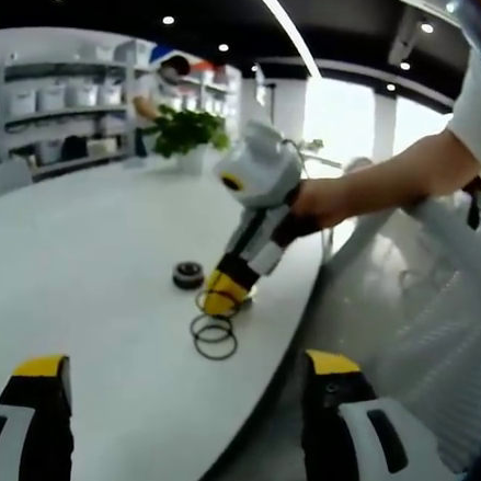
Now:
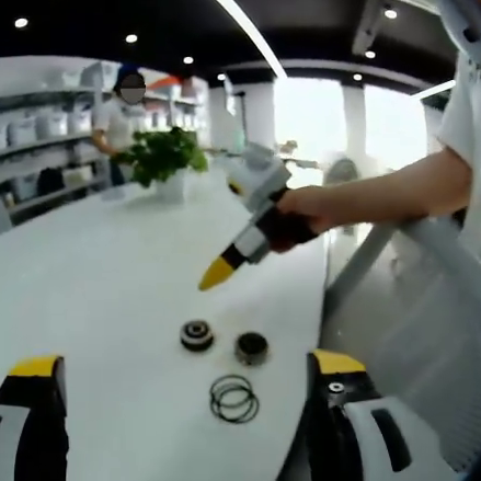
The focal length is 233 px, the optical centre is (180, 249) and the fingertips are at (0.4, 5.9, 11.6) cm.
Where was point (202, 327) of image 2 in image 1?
[194, 267]
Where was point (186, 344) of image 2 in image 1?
[178, 281]
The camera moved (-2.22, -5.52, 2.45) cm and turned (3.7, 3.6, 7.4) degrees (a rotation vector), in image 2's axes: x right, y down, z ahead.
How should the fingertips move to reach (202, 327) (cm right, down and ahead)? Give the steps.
Same point in image 1: (194, 267)
Lens distortion: too large to triangulate
Estimated depth: about 28.1 cm
Right of the camera: about 2.7 cm
Down from the camera: about 9.9 cm
From the fingertips = (right, down, depth) - fingertips = (2.7, 9.9, 28.1) - (0.4, 5.9, 11.6) = (2.3, 4.0, 16.5) cm
Between the fingers? no
